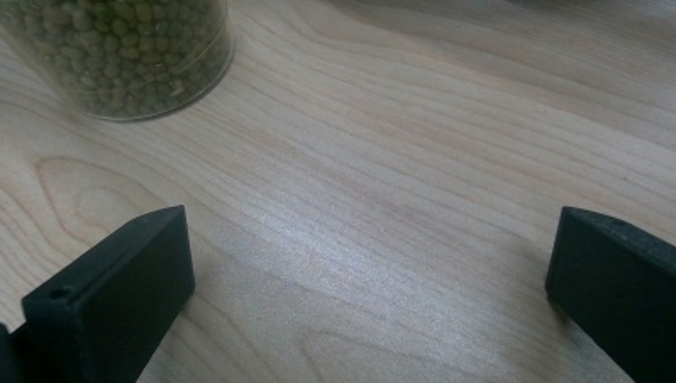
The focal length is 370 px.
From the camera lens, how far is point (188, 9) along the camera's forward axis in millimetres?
95

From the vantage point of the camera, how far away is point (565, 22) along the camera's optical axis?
0.430 feet

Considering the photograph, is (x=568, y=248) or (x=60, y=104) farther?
(x=60, y=104)

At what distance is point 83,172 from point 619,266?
129 millimetres

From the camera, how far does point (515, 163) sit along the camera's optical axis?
0.104 meters

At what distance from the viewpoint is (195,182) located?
10.2 centimetres

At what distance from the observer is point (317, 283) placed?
0.290 feet

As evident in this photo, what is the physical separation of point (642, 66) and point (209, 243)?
146 millimetres

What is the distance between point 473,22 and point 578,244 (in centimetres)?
9.3

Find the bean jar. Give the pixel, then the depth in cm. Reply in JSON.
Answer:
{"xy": [122, 51], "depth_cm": 9.2}

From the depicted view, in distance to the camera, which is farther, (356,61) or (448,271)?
(356,61)

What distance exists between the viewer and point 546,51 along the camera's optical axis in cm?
12.4

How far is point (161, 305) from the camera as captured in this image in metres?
0.067

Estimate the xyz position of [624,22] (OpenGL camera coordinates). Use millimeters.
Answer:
(102, 60, -131)

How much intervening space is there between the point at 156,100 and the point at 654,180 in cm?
14.2

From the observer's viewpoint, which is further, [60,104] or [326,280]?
[60,104]

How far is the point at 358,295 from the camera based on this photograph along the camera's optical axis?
0.285 ft

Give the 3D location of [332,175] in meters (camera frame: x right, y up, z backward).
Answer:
(-0.001, 0.004, -0.103)
